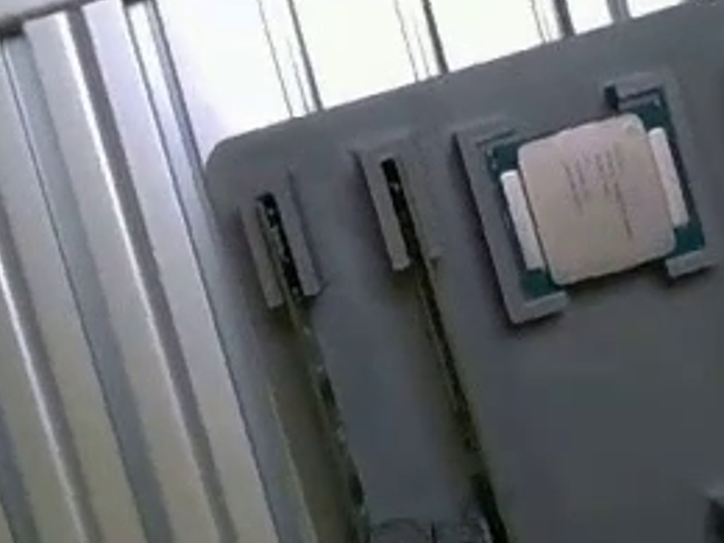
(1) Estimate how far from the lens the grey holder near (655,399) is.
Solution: 32.8 centimetres
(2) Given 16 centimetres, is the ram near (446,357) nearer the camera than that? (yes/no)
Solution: No
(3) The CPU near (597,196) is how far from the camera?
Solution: 31.0 centimetres
